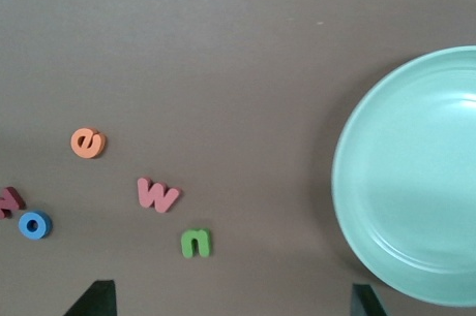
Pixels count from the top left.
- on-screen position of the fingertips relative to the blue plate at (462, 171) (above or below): Below.
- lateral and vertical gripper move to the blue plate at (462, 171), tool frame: Right: 171 millimetres, up: 22 millimetres.
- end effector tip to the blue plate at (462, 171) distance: 232 millimetres.
